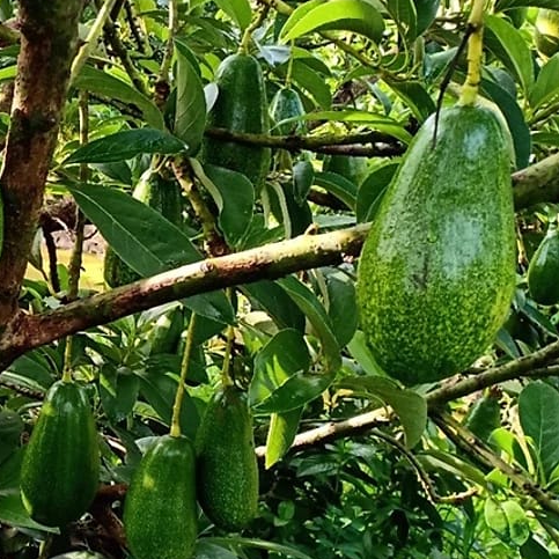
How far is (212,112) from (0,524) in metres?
0.92

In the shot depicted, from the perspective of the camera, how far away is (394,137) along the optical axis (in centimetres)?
94

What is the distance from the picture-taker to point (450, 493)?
172 cm

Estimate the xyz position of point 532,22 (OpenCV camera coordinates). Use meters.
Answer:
(0.36, -0.37, 1.32)

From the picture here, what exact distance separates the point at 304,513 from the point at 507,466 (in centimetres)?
92

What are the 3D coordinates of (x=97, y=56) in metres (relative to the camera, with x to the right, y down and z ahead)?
(-0.20, -0.25, 1.00)

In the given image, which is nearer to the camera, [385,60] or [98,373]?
[385,60]

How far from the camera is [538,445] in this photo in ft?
3.80

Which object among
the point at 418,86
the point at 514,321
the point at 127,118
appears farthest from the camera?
the point at 514,321

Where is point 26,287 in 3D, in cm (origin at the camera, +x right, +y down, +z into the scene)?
(-42, 1, 147)

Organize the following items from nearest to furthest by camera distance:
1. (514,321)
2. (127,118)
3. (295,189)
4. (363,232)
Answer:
(363,232) → (295,189) → (127,118) → (514,321)

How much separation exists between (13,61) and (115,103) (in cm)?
21

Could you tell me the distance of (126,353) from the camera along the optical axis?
135 centimetres

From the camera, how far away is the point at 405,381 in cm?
63

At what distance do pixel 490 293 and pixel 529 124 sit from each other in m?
0.45

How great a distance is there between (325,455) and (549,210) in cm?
71

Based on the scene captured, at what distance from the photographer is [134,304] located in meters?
0.68

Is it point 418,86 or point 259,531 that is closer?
point 418,86

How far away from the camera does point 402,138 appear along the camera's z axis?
0.89 meters

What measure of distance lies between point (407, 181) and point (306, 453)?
4.33 ft

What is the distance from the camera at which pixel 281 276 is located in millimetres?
628

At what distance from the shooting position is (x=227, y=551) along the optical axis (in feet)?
3.74

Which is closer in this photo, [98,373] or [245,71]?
[245,71]
